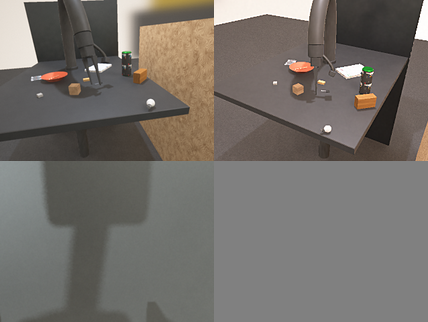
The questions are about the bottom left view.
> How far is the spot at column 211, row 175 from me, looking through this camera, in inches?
Approximately 4.6 in.
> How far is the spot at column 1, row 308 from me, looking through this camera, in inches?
Approximately 4.2 in.
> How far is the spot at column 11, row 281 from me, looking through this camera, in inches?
Approximately 4.2 in.
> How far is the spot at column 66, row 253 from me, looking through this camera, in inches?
Approximately 4.3 in.
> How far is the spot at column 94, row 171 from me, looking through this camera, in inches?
Approximately 4.0 in.
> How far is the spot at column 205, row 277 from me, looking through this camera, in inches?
Approximately 5.2 in.
